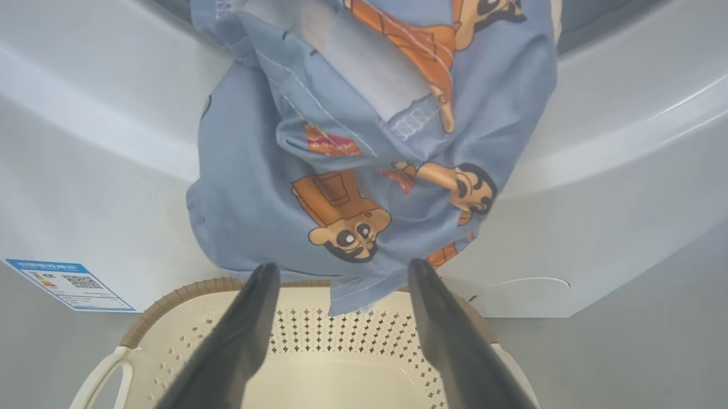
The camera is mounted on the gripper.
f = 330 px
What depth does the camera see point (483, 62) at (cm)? 9.9
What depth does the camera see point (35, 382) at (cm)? 31.0
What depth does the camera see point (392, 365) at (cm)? 36.3
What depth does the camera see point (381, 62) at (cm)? 9.8
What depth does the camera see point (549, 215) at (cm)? 23.0
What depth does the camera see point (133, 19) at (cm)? 13.6
